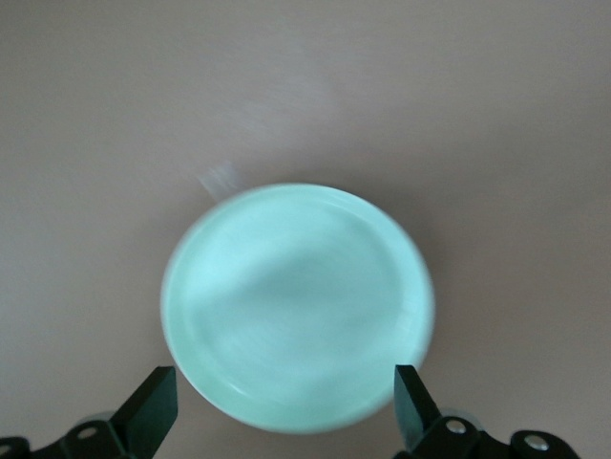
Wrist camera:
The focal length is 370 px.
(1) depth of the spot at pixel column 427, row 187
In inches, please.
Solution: 10.2 inches
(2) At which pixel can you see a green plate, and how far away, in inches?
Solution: column 297, row 308, 10.8 inches
